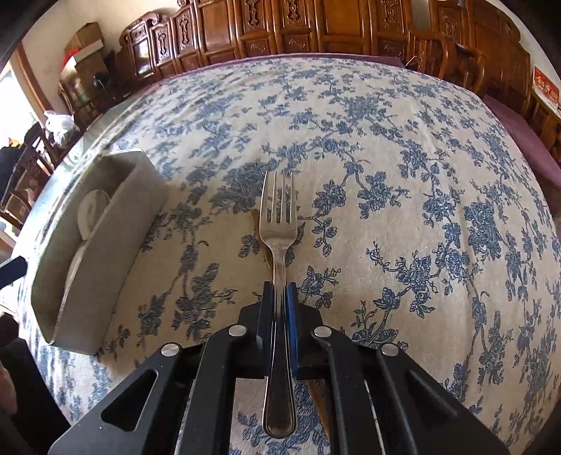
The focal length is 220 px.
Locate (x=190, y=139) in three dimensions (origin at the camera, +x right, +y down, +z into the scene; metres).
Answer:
(-0.120, -0.133, 0.256)

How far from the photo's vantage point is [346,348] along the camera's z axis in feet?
0.231

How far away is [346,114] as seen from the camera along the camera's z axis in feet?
0.758

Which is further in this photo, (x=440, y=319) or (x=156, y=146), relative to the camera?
(x=156, y=146)

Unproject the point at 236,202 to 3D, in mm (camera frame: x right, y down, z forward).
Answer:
(-36, -29, 182)

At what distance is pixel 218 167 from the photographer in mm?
211

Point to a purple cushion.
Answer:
(522, 130)

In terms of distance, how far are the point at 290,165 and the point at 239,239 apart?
0.281ft

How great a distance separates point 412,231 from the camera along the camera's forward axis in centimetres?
14.3

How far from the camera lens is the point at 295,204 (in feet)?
0.551

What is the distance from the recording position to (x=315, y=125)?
22.4 centimetres

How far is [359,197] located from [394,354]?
12.9 centimetres

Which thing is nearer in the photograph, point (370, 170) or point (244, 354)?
point (244, 354)

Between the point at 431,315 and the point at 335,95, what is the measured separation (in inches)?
12.00

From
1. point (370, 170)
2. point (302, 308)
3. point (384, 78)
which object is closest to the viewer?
point (302, 308)

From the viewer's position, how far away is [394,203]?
157 millimetres

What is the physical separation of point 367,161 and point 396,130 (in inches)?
3.00

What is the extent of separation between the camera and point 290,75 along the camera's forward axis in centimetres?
33.1

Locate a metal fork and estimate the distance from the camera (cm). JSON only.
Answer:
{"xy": [279, 224], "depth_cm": 15.8}
